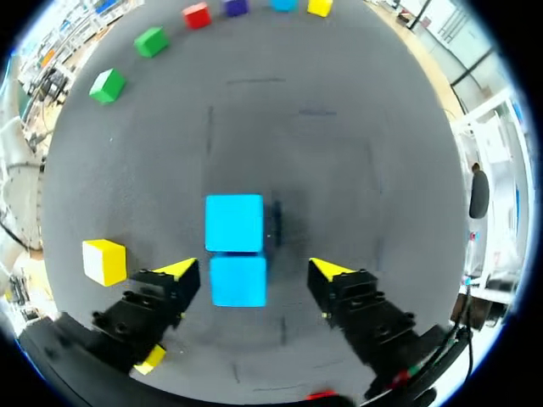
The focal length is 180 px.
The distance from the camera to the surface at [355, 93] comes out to 133 mm.
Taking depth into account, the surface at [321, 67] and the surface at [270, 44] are 61 mm apart.
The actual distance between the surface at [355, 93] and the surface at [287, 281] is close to 176 mm.
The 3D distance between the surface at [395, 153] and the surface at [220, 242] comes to 163 mm.
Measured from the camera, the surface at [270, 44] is 140 mm away.
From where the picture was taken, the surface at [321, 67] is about 136 mm away.
